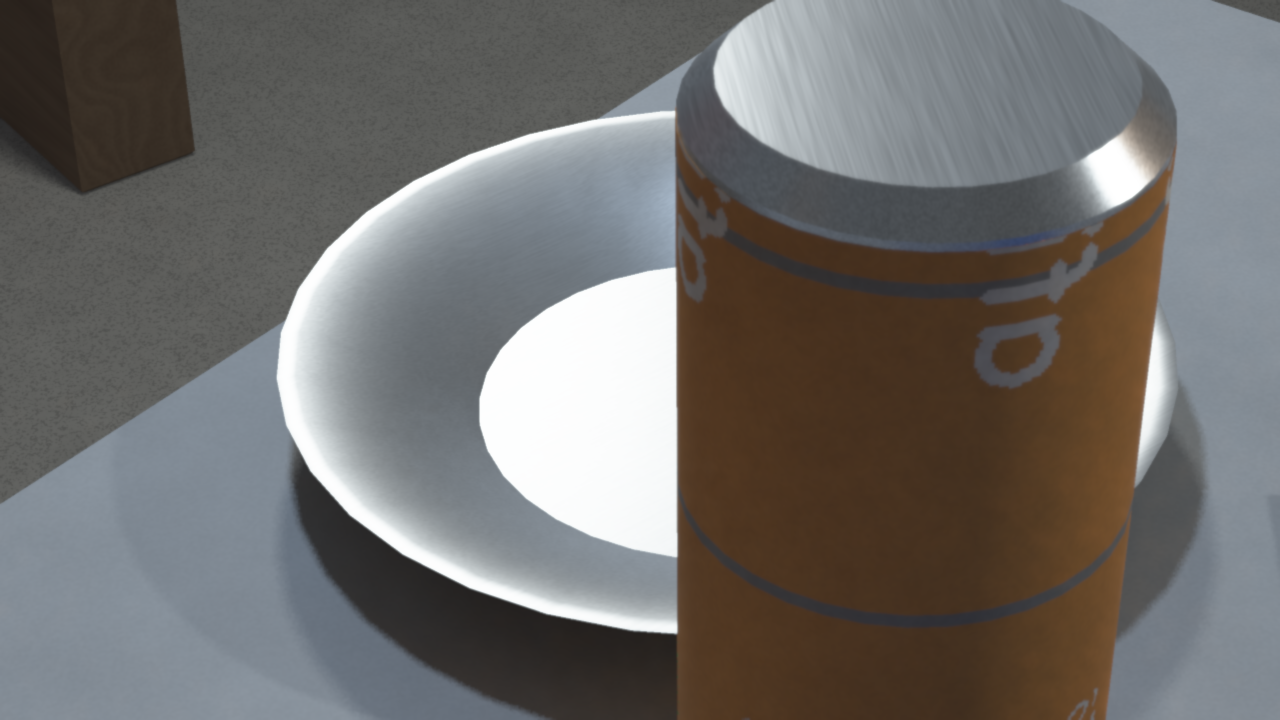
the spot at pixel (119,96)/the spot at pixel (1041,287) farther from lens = the spot at pixel (119,96)
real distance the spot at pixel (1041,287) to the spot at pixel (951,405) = 16mm
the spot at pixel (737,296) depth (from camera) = 279mm
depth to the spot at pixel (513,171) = 492mm
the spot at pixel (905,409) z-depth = 276mm
